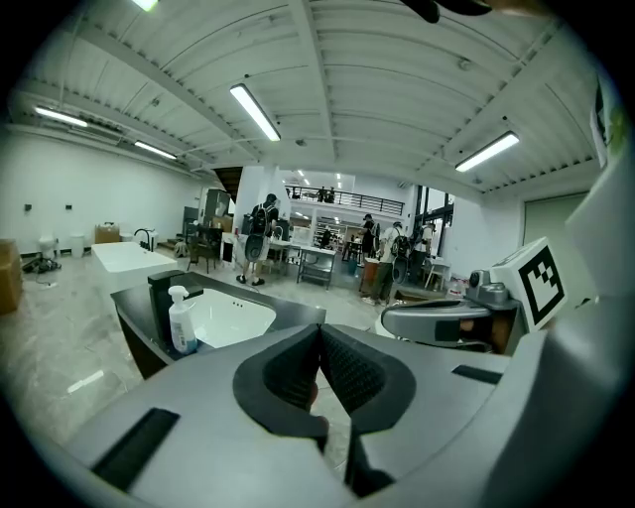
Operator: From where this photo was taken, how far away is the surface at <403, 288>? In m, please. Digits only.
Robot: 3.308
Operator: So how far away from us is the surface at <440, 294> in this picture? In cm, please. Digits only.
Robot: 320.8
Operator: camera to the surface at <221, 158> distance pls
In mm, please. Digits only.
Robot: 3501
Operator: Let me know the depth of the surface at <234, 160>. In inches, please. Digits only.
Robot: 137.5
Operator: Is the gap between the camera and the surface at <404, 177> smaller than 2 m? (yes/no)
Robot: No
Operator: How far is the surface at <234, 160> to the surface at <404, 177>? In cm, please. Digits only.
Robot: 443.6
